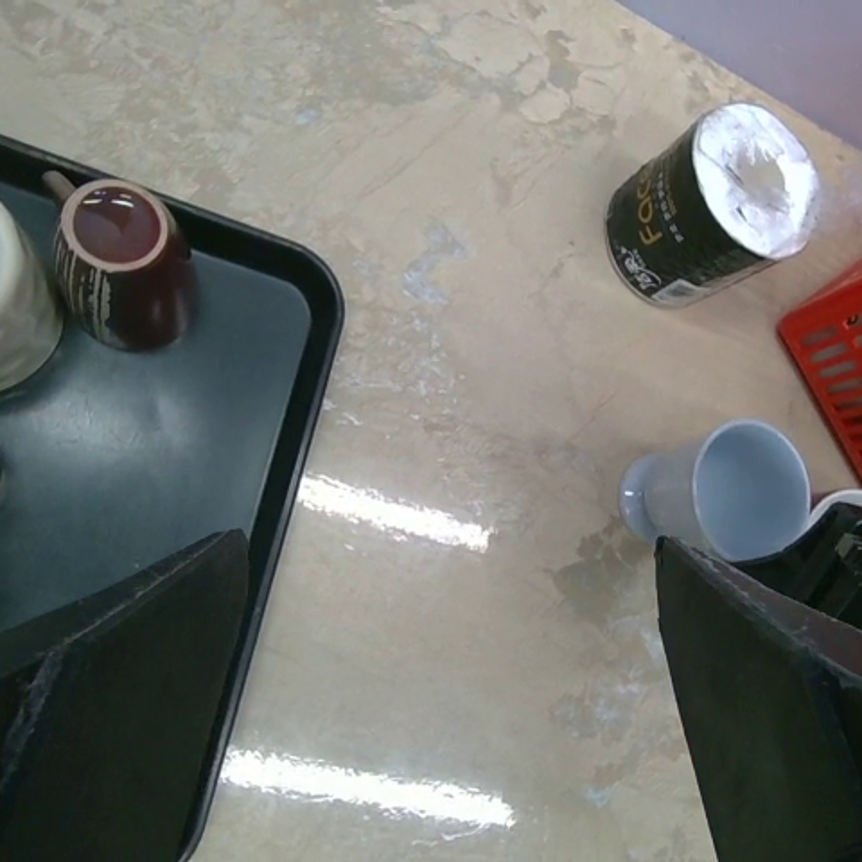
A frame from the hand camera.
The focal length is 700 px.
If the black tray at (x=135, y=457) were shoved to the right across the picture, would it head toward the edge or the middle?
The middle.
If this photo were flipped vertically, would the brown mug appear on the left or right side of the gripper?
Left.
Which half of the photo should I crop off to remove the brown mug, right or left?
Left.
